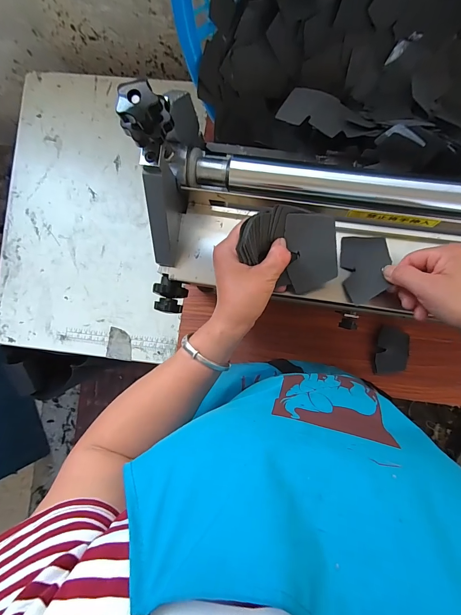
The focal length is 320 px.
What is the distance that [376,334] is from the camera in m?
0.542

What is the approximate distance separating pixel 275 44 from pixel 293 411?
1.598 ft

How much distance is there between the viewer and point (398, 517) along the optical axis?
0.541ft

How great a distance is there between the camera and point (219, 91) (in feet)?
1.546

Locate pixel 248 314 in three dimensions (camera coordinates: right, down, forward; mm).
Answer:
(19, 9, 318)

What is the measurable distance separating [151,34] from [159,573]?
0.830 metres

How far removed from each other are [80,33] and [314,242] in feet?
2.239

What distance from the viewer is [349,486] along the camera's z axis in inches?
7.04

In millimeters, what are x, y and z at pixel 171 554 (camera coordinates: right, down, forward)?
(-29, 125, 153)

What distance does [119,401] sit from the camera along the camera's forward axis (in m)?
0.345

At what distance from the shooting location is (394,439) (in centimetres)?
23.4

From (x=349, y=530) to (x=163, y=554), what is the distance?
99 mm

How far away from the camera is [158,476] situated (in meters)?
0.197

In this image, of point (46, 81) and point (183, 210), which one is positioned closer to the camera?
point (183, 210)

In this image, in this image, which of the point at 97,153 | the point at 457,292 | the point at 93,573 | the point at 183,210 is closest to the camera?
the point at 93,573

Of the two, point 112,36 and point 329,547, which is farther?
point 112,36

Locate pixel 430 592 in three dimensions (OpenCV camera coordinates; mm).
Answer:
(97, 138, 139)

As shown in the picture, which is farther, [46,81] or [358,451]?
[46,81]

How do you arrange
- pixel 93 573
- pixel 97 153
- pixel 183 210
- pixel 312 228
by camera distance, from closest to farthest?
pixel 93 573
pixel 312 228
pixel 183 210
pixel 97 153

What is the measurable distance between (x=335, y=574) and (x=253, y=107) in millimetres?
554

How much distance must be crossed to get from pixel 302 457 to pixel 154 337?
457 millimetres

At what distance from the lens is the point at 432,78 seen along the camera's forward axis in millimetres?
446

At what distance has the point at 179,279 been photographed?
40.7cm
